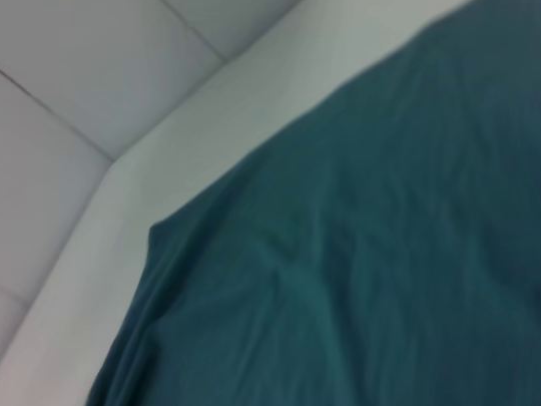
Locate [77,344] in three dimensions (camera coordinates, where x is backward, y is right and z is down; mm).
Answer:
(-772, -246, 180)

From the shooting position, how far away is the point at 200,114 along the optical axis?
103.5 cm

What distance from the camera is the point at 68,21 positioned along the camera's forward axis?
111.6 cm

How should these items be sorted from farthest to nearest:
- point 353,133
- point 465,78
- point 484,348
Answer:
point 353,133 → point 465,78 → point 484,348

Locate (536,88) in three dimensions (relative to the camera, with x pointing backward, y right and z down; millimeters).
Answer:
(-403, 173, -74)

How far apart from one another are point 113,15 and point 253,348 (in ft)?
2.690

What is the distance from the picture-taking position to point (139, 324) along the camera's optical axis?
2.043 feet

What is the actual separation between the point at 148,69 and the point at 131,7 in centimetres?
12.7

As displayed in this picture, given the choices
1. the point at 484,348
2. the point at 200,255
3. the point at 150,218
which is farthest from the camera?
the point at 150,218

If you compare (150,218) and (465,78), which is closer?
(465,78)

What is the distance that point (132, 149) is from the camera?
51.06 inches

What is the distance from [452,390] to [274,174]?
361mm

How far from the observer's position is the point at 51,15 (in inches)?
43.84

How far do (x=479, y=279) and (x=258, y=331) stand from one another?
18.8cm

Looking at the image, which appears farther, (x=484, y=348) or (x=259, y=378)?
(x=259, y=378)

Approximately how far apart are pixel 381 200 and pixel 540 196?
5.06 inches

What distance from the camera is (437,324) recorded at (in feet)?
1.090

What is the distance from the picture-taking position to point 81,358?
72.7cm

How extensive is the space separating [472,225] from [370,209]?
0.101 metres

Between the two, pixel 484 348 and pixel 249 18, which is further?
pixel 249 18

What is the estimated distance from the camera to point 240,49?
1.086 metres

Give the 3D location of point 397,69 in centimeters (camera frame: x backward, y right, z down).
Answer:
(-56.8, 11.7, -12.3)

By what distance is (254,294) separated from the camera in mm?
505
